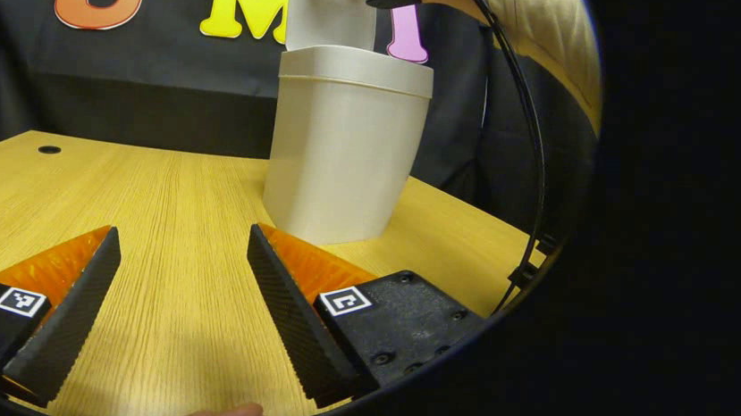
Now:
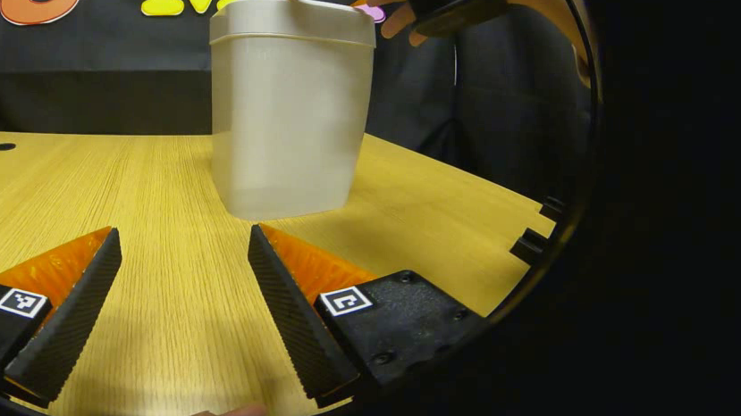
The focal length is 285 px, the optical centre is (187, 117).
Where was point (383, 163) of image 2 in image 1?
[413, 199]
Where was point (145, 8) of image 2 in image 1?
[203, 27]
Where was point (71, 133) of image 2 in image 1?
[114, 141]
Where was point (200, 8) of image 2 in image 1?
[257, 34]
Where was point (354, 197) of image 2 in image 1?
[388, 228]
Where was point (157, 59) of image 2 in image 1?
[211, 78]
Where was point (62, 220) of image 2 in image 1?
[124, 235]
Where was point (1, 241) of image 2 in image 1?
hidden
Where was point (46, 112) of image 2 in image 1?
[92, 118]
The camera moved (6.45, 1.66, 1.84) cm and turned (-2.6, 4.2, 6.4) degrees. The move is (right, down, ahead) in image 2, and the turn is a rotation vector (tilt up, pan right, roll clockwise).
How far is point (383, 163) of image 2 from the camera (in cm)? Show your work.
Match in image 1: (413, 199)
Lens distortion: too large to triangulate
Depth ≈ 46.5 cm
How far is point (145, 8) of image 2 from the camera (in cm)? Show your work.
Match in image 1: (203, 27)
Lens distortion: too large to triangulate
Depth ≈ 64.6 cm
